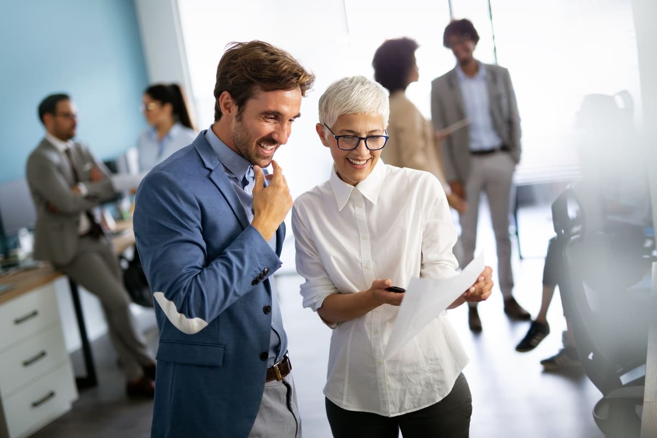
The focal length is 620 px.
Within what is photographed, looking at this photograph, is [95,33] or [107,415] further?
[95,33]

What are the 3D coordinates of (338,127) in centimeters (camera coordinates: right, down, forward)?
(2, -22, 149)

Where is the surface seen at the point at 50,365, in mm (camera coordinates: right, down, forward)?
(-1618, 851, 3594)

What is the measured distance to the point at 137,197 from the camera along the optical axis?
1.33 m

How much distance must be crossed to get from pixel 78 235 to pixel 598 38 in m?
3.50

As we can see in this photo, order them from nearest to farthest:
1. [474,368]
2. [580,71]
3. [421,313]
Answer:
[421,313]
[474,368]
[580,71]

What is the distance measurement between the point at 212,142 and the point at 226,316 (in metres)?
0.40

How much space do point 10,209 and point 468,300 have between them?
11.7 feet

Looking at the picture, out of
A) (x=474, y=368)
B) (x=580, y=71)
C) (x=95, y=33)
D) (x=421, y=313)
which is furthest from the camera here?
(x=95, y=33)

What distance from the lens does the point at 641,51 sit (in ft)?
11.7

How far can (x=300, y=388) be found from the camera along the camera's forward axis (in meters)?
3.54

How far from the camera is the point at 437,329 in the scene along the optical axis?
1534 mm

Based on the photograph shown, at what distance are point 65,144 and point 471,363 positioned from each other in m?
2.77

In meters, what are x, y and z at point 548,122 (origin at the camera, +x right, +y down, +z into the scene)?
(1.60, -0.70, 4.48)

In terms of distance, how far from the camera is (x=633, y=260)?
3.55 metres

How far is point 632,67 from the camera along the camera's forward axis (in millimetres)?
3793

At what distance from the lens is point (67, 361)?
3.73m

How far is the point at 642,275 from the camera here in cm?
334

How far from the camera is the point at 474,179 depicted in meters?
4.07

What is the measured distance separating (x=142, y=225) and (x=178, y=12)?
475 cm

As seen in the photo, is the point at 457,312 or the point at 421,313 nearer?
the point at 421,313

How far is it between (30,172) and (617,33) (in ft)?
12.0

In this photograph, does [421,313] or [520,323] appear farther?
[520,323]
